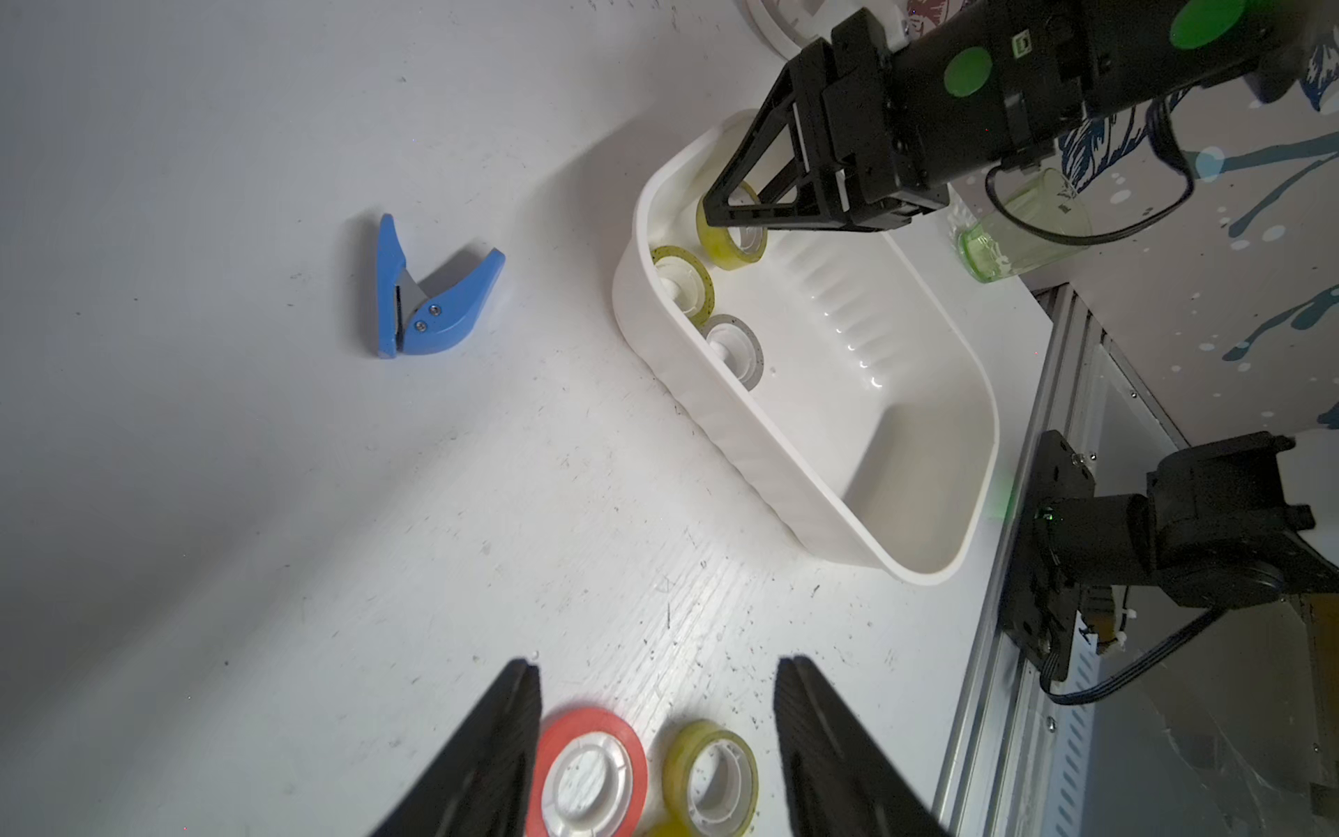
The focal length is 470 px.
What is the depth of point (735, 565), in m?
0.264
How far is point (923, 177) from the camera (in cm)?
19.1
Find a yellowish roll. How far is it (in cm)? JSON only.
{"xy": [708, 782], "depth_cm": 23.1}
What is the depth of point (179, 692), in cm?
15.8
